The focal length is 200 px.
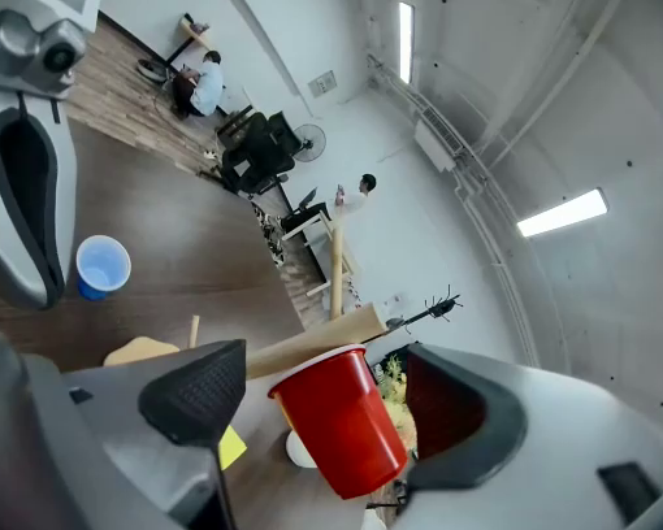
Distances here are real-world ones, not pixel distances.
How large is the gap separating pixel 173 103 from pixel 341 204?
2.502 meters

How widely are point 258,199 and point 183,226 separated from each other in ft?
8.571

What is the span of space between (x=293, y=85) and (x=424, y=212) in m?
3.306

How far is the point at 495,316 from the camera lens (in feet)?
9.147

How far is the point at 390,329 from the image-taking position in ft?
6.616

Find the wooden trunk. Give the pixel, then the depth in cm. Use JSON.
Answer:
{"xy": [312, 348], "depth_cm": 12.4}

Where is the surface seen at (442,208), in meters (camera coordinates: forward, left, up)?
(3.043, -1.918, 0.940)

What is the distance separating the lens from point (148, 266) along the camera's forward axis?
0.914 ft

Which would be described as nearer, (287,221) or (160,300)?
(160,300)

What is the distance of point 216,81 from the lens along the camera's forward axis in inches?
55.53

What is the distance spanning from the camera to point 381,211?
3303mm

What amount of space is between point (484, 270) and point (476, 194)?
129.0 centimetres

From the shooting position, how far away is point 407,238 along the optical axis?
3.193 m

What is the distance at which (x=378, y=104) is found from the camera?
325.0cm

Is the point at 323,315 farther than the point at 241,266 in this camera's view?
Yes

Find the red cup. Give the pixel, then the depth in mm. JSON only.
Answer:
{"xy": [342, 426], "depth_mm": 106}

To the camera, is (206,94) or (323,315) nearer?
(206,94)

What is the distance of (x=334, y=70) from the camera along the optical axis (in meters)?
2.625

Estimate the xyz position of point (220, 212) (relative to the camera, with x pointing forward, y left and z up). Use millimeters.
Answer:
(559, 356, 164)
